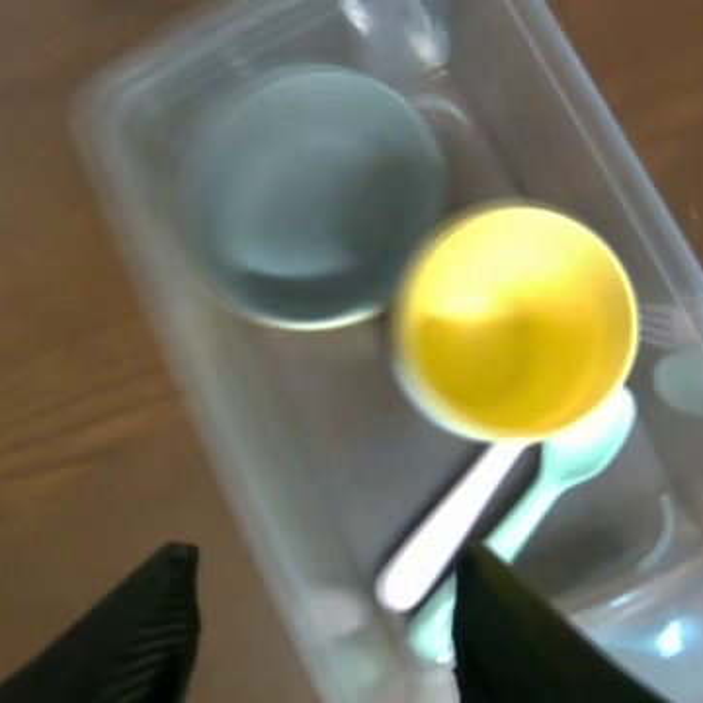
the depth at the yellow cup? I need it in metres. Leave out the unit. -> 0.257
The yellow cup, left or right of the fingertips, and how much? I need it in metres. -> right 0.082
